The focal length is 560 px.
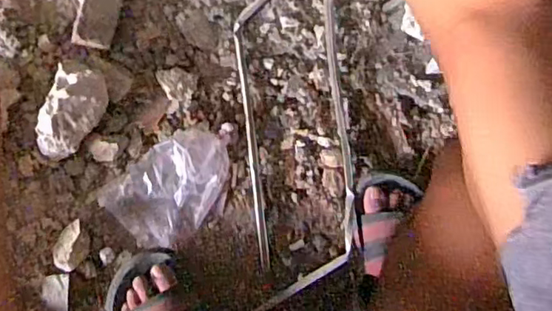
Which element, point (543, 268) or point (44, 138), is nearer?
point (543, 268)

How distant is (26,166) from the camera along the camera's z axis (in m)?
0.68

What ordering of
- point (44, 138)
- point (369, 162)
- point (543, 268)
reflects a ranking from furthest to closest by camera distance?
point (369, 162) → point (44, 138) → point (543, 268)

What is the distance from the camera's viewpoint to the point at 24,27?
694mm

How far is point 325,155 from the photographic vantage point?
71.4cm

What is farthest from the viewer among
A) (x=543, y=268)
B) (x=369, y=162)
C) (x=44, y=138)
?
(x=369, y=162)

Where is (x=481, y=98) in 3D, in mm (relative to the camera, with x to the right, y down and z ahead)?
(103, -29, 281)

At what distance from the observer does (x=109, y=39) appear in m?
0.69

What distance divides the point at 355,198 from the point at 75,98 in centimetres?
35.4

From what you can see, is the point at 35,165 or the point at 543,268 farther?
the point at 35,165

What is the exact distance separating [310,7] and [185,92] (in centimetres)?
19.4

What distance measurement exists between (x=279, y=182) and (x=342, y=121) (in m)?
0.11

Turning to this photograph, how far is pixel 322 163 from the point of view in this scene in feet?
2.34

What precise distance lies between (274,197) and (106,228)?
0.697ft

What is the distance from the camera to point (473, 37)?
0.29 metres

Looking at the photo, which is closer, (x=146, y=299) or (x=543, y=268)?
(x=543, y=268)

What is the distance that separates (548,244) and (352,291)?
47.4 cm

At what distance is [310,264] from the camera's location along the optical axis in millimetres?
705

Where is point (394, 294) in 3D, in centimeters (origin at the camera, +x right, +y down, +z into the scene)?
(14.3, 16.8, 67.8)

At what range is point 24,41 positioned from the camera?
2.277ft

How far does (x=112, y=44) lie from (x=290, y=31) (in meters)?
0.22

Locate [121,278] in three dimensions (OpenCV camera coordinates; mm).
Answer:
(-186, 149, 677)

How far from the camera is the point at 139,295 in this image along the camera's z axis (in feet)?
2.19
